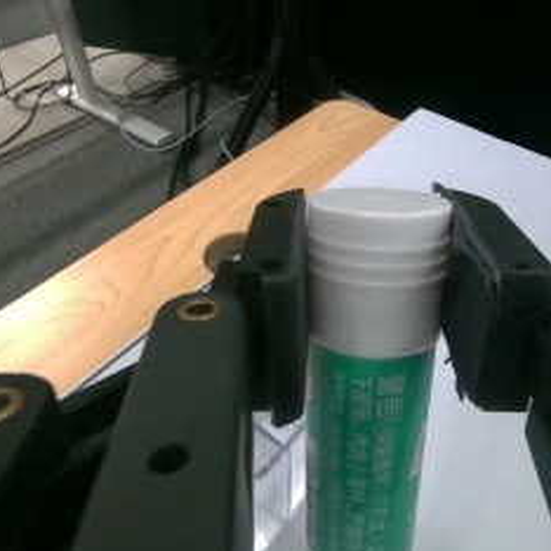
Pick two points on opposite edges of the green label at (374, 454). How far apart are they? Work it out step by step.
True size: about 2.5 cm
Edge pixels: (307, 453), (422, 456)
Size in pixels = sqrt((422 - 307)^2 + (456 - 453)^2) = 115 px
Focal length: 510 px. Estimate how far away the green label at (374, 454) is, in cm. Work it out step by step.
Distance from the camera = focal length * true size / size in pixels = 510 * 2.5 / 115 = 11.1 cm
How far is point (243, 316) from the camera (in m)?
0.078
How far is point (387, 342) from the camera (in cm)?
9.9
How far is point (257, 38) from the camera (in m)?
1.556
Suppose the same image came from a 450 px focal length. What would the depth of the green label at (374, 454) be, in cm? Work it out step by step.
Distance from the camera = focal length * true size / size in pixels = 450 * 2.5 / 115 = 9.8 cm
